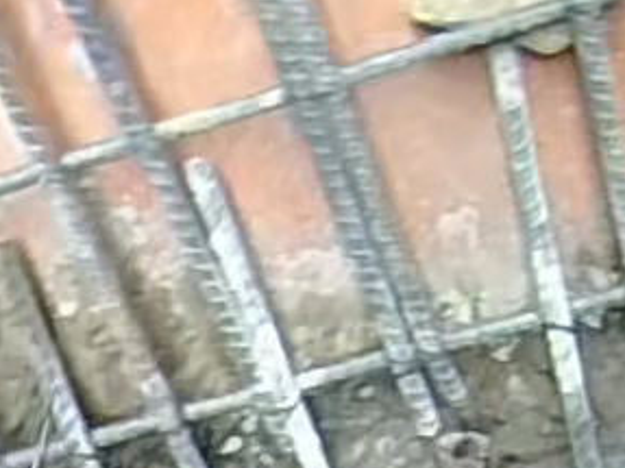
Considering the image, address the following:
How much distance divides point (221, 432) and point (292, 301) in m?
0.10

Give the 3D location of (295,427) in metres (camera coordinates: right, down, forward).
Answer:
(-0.009, 0.101, 0.716)

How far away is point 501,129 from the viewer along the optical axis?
2.276 ft

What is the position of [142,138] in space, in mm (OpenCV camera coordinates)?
(-79, -44, 641)

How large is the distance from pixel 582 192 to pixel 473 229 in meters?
0.06

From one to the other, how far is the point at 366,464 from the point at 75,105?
0.26 m

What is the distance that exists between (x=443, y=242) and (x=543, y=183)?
6.8 centimetres

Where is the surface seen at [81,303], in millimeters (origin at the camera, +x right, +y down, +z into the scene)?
(-122, 37, 730)

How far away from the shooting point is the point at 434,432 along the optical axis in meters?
0.74

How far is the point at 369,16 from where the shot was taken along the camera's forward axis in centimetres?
67.5

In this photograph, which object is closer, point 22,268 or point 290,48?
point 290,48

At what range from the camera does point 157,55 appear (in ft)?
2.21

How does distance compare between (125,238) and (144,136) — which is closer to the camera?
(144,136)

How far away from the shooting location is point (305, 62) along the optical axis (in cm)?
62.6

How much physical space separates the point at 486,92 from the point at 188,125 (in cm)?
15.3

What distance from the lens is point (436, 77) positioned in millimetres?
682

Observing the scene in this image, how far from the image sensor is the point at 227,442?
786 millimetres

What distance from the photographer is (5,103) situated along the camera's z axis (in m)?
0.62

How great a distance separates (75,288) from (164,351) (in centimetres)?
6.3

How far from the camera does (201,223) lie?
0.67 m
